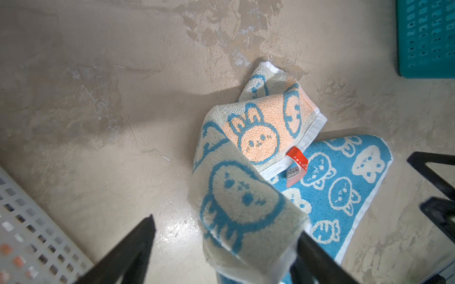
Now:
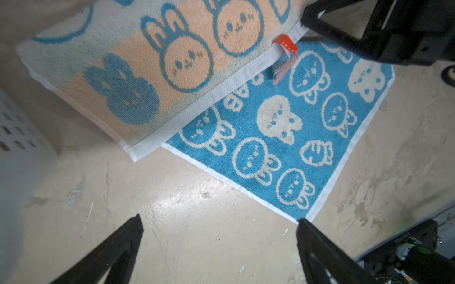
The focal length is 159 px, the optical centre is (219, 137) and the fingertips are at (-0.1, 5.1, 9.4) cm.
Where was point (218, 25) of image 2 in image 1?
[242, 143]
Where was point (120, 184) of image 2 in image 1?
out of view
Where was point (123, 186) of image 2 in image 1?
out of view
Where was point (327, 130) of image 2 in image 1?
[334, 210]
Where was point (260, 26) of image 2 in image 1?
[277, 143]
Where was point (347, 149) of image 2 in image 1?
[353, 225]
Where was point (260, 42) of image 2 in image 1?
[276, 154]
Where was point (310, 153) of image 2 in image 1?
[319, 232]
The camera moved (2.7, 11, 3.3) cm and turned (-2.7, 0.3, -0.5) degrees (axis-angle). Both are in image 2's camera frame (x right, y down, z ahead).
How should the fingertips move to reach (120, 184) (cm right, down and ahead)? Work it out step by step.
Same point in image 1: out of view, so can't triangulate
Estimated depth ≈ 16.6 cm
Right of the camera ≈ -10.3 cm
Down from the camera ≈ 4.6 cm
From the fingertips = (right, down, depth) − fingertips = (-10.3, 4.6, 16.6) − (-0.1, 5.1, 9.4) = (-10.2, -0.5, 7.2) cm
Between the fingers? no
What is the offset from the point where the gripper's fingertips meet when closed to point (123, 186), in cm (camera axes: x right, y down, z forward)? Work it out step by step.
Same point in image 1: out of view, so can't triangulate
Estimated depth ≈ 16.7 cm
Right of the camera ≈ -10.1 cm
Down from the camera ≈ 4.8 cm
From the fingertips = (right, down, depth) − fingertips = (-10.1, 4.8, 16.7) − (-0.1, 5.1, 9.4) = (-10.0, -0.3, 7.3) cm
Between the fingers? no
